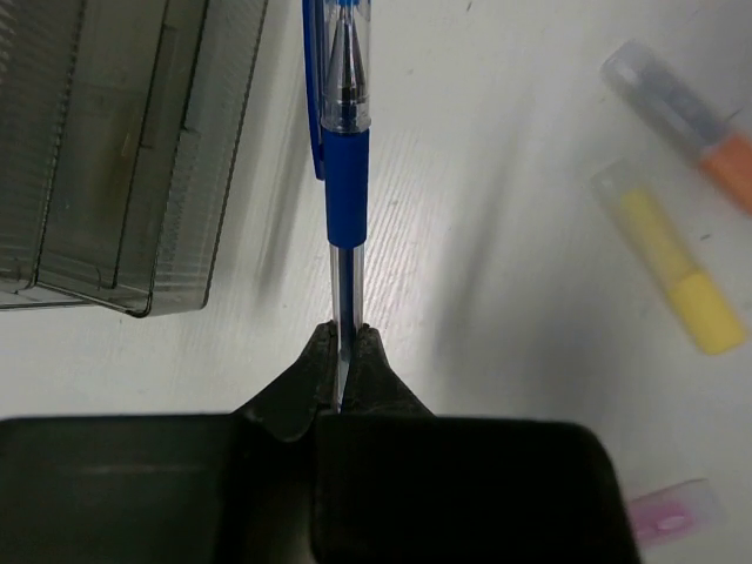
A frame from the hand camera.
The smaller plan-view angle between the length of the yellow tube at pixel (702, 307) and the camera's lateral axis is 59°.
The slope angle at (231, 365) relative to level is 0°.
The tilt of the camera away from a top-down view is 11°.
